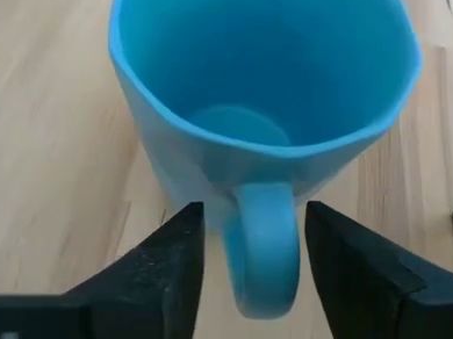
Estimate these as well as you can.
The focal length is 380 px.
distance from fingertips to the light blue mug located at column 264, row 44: 7.5 cm.
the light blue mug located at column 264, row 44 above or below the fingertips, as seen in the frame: Above.
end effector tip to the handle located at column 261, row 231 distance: 2.3 cm.
